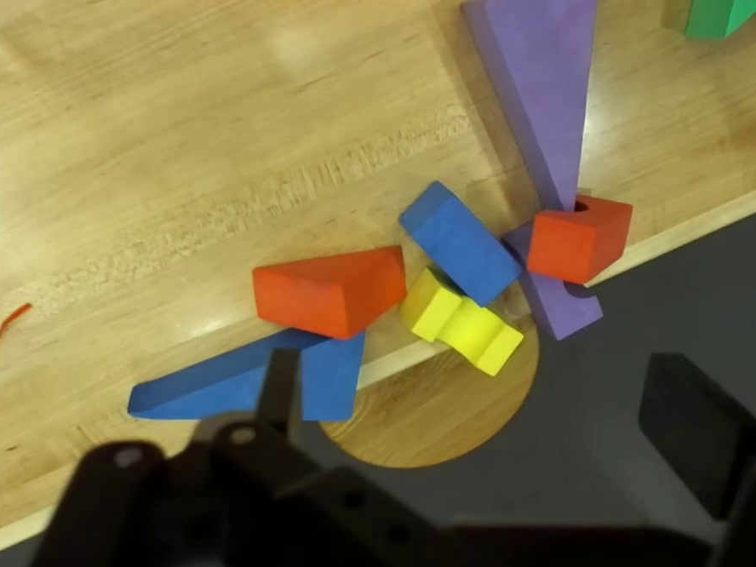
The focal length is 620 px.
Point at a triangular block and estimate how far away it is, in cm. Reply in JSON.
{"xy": [329, 292], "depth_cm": 38.4}
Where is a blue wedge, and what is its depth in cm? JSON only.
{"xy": [238, 383], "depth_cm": 40.8}
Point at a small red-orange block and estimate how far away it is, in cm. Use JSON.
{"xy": [581, 237], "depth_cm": 36.5}
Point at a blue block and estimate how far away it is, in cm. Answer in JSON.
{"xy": [461, 242], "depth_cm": 38.9}
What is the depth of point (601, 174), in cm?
43.6
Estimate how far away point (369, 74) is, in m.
0.38
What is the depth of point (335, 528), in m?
0.08
